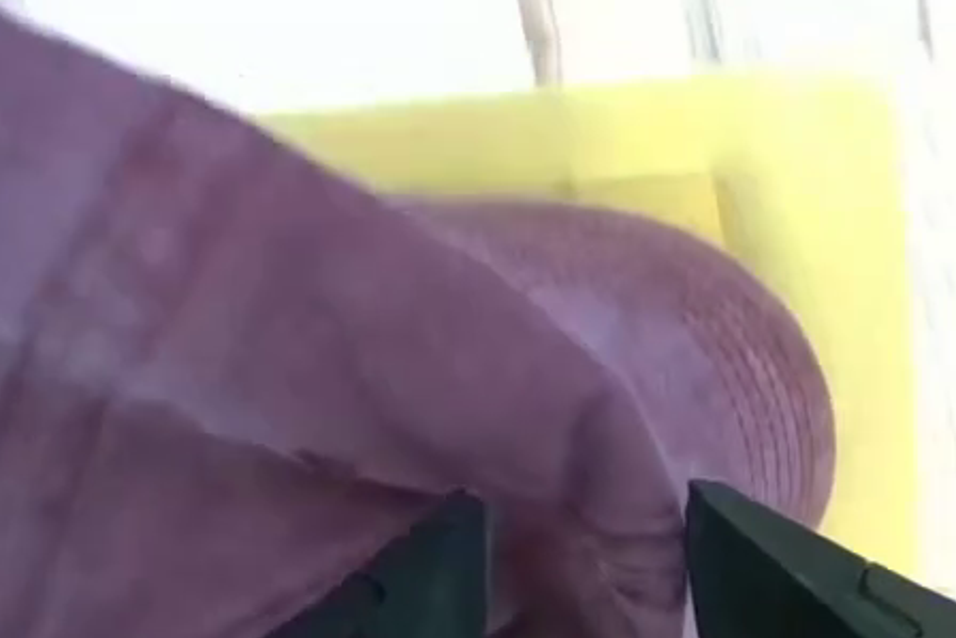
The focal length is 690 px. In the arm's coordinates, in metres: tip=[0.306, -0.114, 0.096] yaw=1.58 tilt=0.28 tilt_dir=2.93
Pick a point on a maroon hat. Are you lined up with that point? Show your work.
Maroon hat: at (210, 417)
Where the gripper would land: (581, 501)
Error right in the image ≈ -0.065 m
Error up in the image ≈ 0.012 m
Image right, in the arm's axes = (cos(yaw), sin(yaw)) = (cos(1.58), sin(1.58)) = (-0.009, 1.000)
Image up, in the arm's axes = (-sin(yaw), cos(yaw)) = (-1.000, -0.009)
Move = error right * image right + error up * image up = -0.065 * (-0.009, 1.000) + 0.012 * (-1.000, -0.009) = (-0.011, -0.065) m
New position = tip + move = (0.306, -0.114) + (-0.011, -0.065) = (0.295, -0.179) m
Length of the move = sqrt((-0.011)^2 + (-0.065)^2) = 0.066 m
Lined up (within 0.02 m)? 0.066 >= 0.02, so no
